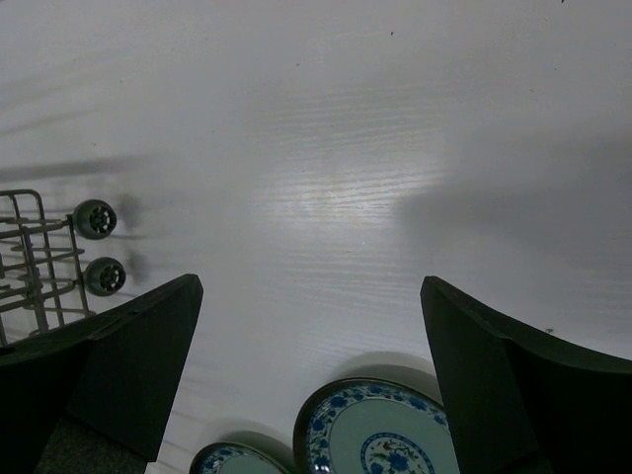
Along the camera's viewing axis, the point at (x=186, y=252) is 33.1cm out.
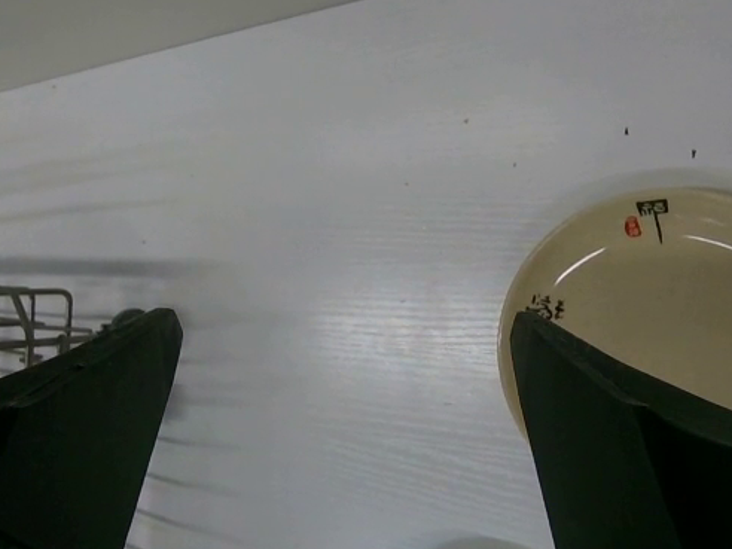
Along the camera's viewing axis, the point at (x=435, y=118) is 33.3cm out.
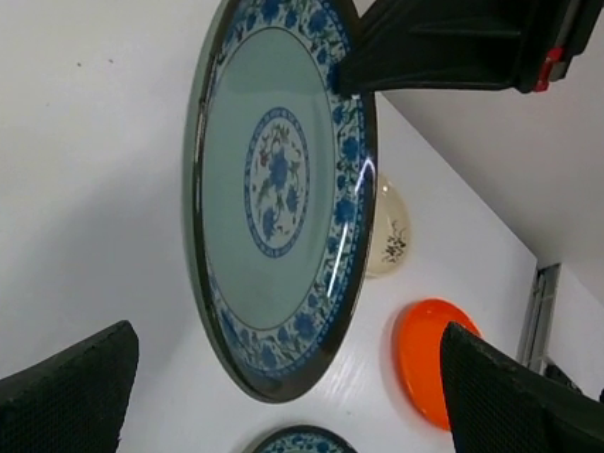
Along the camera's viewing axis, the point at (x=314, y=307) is 23.1cm out.
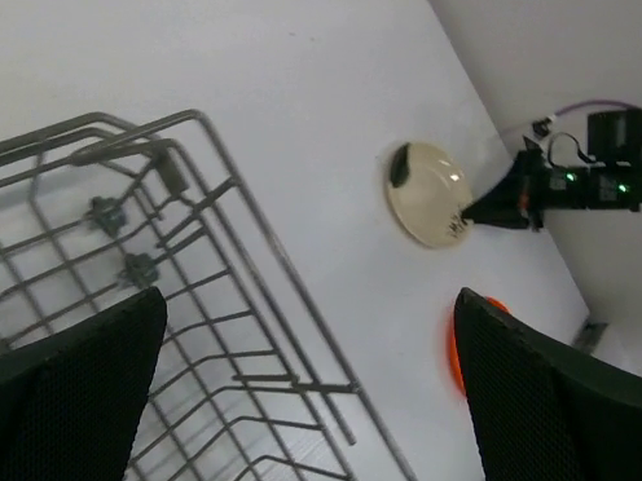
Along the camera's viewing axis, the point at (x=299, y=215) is 56.0cm out.
